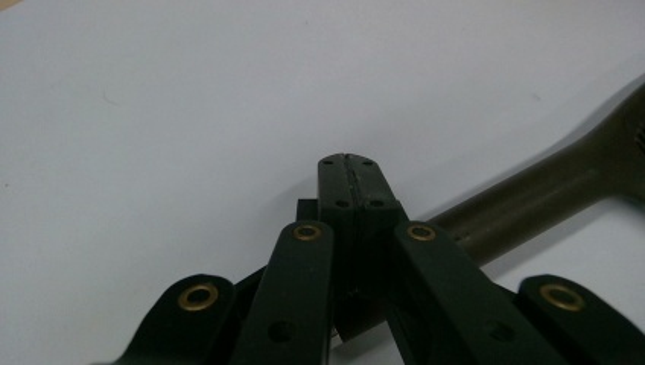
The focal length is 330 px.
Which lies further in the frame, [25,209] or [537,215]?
[25,209]

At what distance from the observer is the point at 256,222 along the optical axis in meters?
0.12

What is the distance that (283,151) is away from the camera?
13.0 centimetres

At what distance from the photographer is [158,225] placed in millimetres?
125

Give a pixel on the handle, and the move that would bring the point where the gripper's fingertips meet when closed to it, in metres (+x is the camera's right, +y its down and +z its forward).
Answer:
[533, 195], offset (0.047, 0.001, -0.023)

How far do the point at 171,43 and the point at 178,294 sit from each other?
5.82 inches

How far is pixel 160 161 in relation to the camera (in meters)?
0.14

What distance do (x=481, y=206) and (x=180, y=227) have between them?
0.337 feet

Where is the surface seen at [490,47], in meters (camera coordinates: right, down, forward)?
(0.070, -0.056, 0.136)

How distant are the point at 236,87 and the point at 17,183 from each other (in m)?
0.10

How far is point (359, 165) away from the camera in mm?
100

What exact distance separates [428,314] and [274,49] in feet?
0.44

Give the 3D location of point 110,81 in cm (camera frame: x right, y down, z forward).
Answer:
(-10.5, -5.0, 16.2)

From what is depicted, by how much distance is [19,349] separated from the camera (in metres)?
0.11

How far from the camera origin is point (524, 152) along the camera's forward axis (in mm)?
116

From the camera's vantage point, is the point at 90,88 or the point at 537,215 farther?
the point at 90,88

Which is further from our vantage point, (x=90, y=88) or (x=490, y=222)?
(x=90, y=88)

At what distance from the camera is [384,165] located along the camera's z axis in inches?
4.78
